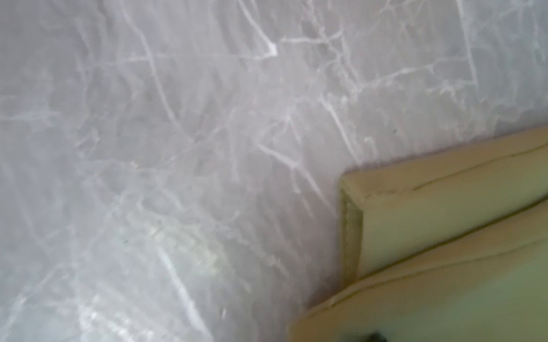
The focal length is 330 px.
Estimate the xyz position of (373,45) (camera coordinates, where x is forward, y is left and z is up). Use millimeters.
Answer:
(107, -34, 40)

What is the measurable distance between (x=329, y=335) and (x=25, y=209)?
93 millimetres

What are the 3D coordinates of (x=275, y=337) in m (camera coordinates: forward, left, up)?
(0.109, -0.002, -0.050)

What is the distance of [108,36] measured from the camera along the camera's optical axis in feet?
0.364

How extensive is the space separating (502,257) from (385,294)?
0.041 m

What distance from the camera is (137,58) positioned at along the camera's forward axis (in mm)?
110

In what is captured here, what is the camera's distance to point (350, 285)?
105 mm

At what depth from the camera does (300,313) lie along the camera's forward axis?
10.8cm

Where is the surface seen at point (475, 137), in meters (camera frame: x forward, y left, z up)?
(0.106, -0.071, 0.011)

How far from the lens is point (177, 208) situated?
0.110m

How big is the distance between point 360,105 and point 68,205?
9.2 centimetres

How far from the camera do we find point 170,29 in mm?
110

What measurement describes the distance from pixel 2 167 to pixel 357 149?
104mm

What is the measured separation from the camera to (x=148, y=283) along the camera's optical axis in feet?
0.362

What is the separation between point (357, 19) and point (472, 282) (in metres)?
0.089

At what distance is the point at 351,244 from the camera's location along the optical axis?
0.341 ft

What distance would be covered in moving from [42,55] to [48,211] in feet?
0.140

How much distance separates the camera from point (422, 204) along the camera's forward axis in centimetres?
9.9
